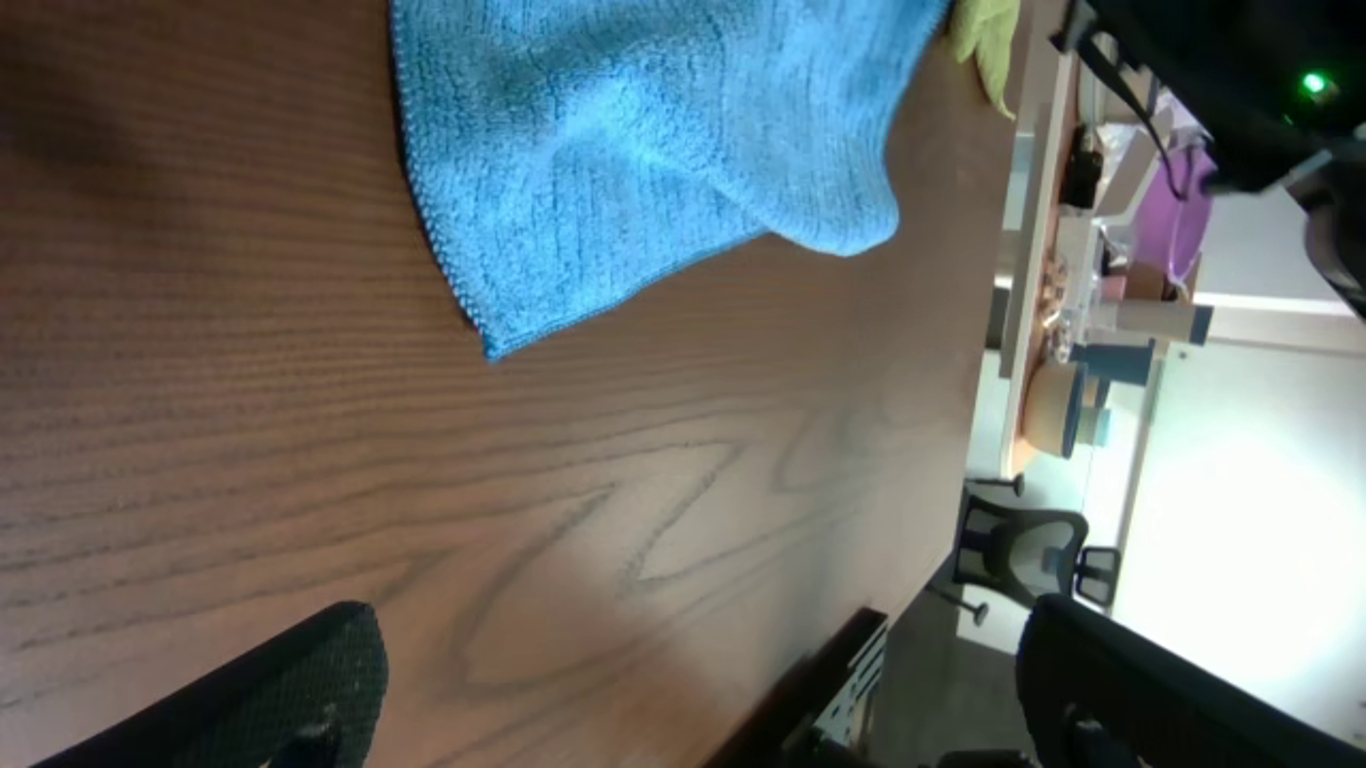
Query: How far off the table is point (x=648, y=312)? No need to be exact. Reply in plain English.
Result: It's 0 centimetres up.
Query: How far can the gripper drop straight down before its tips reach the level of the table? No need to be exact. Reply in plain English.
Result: I'd estimate 12 centimetres.
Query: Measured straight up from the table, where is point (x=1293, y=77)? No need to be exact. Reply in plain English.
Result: It's 20 centimetres up.
